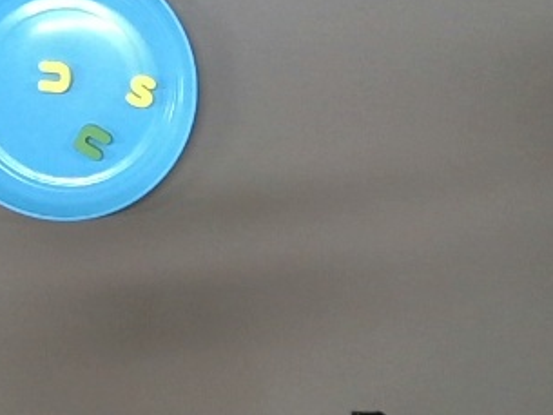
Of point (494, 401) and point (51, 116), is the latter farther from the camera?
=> no
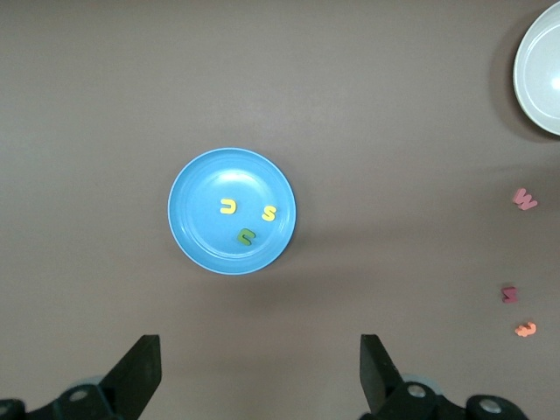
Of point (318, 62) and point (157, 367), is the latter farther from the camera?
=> no
